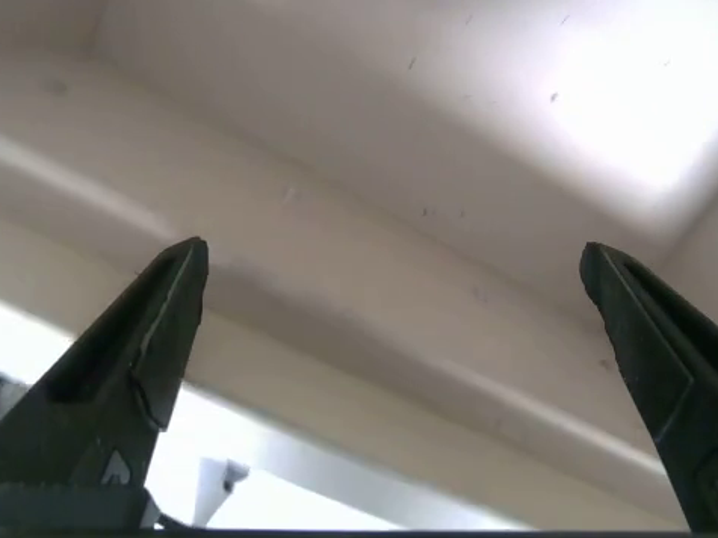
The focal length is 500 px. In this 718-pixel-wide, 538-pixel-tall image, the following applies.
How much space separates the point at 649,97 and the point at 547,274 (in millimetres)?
109

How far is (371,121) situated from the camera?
0.871 feet

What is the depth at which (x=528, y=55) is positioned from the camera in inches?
9.85

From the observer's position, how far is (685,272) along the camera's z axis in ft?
0.89

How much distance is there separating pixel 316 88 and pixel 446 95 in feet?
0.23

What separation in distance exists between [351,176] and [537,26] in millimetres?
120

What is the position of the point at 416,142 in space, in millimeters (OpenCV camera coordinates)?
(31, -69, 270)

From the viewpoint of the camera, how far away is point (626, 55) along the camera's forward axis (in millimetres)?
249

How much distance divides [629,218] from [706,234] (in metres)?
0.04

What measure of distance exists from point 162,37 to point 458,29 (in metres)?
0.15

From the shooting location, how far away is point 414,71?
255 mm

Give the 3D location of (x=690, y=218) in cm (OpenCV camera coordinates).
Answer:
(18.9, -2.9, 28.0)

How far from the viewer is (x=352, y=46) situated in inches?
9.85

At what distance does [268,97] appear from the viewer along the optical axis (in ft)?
0.86

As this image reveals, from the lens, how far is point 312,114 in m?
0.26

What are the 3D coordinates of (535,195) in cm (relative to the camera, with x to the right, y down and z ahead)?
(10.0, -4.2, 28.1)

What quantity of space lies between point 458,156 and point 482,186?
23mm

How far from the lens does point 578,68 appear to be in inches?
9.93
